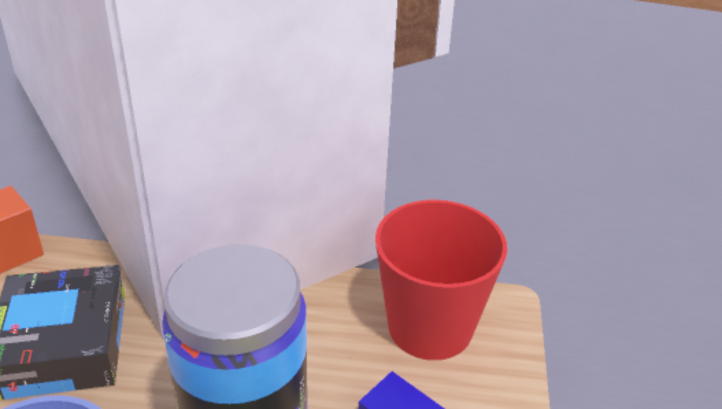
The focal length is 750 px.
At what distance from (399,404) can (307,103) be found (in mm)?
192

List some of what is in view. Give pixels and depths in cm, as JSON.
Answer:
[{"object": "box", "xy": [55, 332], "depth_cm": 48.1}, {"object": "cup", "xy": [441, 257], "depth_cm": 53.6}]

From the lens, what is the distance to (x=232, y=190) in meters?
0.472

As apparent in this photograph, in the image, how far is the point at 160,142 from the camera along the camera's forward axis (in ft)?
1.394

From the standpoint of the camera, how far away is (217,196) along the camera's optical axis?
46.9 cm

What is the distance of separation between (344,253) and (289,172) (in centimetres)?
10.1

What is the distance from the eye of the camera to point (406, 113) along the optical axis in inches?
30.20

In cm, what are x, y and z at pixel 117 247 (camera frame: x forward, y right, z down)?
(56.9, -18.1, 3.1)

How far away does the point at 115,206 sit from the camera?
52.1 cm

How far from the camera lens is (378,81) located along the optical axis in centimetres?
48.9

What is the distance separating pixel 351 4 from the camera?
0.443 meters

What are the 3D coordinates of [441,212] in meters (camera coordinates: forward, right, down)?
(0.519, 0.056, 0.005)

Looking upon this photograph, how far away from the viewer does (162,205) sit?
1.475 ft
